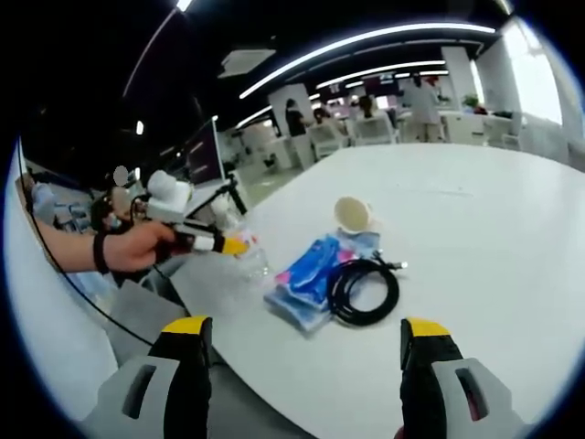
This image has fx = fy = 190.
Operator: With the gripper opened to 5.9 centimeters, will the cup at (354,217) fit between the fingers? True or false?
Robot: False.
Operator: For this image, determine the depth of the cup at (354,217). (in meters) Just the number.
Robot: 0.360
